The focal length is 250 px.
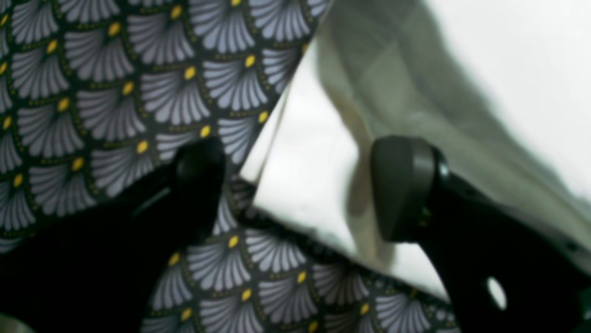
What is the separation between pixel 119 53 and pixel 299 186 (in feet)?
0.331

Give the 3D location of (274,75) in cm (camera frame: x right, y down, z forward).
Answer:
(-1.3, -4.6, 12.3)

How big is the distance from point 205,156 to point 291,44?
0.076m

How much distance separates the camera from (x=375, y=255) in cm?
12.0

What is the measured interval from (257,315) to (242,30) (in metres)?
0.138

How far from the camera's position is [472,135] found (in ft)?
0.396

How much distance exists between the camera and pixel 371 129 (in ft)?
0.408

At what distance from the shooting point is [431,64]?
129 millimetres

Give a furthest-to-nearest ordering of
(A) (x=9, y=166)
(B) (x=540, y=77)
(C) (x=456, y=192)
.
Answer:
(B) (x=540, y=77), (A) (x=9, y=166), (C) (x=456, y=192)

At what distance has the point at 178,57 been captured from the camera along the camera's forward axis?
0.377ft

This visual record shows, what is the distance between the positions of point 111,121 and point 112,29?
0.135 feet

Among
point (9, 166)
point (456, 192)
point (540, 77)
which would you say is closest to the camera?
point (456, 192)

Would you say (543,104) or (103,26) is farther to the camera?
(543,104)

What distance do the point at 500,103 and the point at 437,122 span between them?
42 millimetres

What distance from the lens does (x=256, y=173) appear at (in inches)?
4.43

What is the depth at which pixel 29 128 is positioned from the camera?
10.9 cm

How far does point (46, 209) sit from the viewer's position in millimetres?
110

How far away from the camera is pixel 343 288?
0.129 m

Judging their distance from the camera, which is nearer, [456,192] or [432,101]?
[456,192]

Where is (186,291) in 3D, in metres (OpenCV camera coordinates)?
(-0.055, 0.058, 0.119)

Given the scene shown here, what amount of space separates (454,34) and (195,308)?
19.0 cm

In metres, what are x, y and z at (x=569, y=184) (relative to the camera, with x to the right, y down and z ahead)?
(0.142, 0.008, 0.129)

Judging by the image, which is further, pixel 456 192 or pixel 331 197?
pixel 331 197
